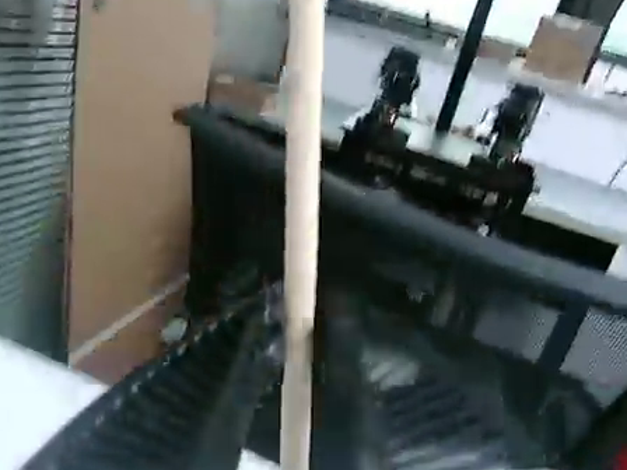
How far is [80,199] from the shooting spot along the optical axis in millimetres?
1111

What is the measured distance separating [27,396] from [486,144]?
112.0 centimetres

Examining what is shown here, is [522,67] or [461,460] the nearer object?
[461,460]

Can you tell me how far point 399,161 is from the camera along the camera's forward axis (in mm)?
1186

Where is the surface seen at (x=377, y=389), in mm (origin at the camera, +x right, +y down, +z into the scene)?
(10, 25, 103)

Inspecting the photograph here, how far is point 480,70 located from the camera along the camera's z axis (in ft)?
6.21

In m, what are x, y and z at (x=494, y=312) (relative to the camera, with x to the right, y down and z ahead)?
(0.134, 0.057, 0.468)

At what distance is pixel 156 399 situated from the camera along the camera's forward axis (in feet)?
0.33

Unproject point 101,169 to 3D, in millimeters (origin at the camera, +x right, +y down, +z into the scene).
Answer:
(-386, -119, 1150)

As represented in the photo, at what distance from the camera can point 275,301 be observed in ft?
0.44

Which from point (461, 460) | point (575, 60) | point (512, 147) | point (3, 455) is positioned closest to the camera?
point (461, 460)

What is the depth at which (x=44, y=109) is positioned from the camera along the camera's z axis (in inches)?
42.78

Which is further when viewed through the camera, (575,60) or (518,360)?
(575,60)

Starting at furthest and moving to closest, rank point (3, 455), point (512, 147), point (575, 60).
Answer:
point (575, 60)
point (512, 147)
point (3, 455)

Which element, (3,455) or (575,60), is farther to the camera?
(575,60)

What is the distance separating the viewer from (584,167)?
1887mm

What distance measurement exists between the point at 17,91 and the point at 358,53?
4.280 feet

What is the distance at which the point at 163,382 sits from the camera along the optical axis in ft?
0.34

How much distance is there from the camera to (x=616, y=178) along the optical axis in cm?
186.4

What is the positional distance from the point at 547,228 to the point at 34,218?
3.916 feet

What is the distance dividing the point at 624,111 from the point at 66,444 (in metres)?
1.99

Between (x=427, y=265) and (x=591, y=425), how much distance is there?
247 mm

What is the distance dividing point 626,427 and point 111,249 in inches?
37.38
